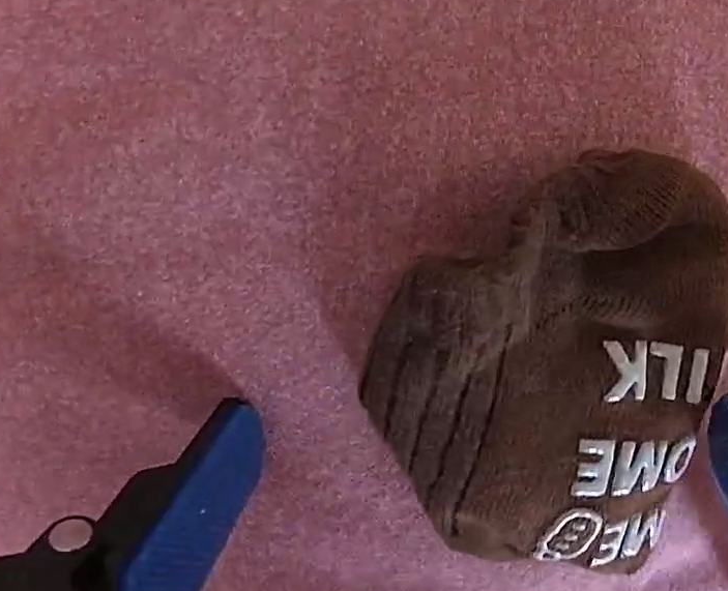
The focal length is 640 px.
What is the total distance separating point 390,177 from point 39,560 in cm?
7.6

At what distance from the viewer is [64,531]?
83 millimetres

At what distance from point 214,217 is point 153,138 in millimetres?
14

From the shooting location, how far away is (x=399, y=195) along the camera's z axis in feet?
0.29

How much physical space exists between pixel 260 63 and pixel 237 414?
53mm

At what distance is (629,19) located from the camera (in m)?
0.08

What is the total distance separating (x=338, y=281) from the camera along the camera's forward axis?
0.301 ft

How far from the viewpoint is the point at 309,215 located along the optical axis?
8.8cm

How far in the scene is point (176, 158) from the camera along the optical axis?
0.08 m

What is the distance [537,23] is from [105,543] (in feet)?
0.31

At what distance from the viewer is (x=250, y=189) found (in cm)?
8.6

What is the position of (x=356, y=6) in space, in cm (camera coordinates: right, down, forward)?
(-0.2, -3.8, 7.7)

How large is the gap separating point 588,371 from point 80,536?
0.260 feet

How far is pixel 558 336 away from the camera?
0.290 ft

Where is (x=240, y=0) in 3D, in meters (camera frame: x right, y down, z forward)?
(-0.018, -0.038, 0.077)

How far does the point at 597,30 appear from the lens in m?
0.08

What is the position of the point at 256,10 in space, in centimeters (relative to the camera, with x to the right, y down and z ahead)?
(-1.5, -3.7, 7.7)

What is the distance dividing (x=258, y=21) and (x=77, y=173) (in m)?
0.03
